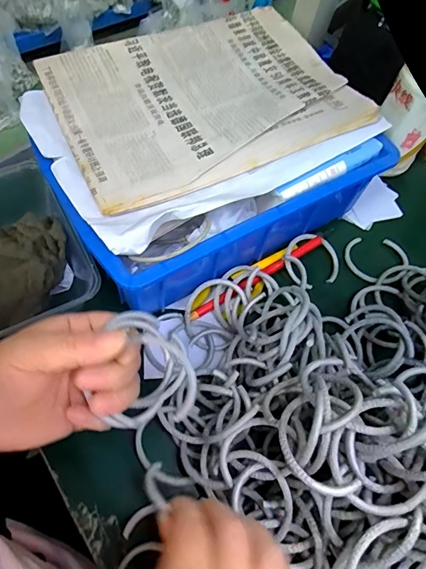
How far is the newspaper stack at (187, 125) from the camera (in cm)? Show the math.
Edges: (87, 186), (376, 105)
Real span ≈ 28.4 cm
Span in pixels = √((376 − 87)² + (186 − 105)²) = 300 px
Focal length ≈ 390 px
Distance = focal length × real span ÷ span in pixels = 390 × 28.4 ÷ 300 = 36.9 cm
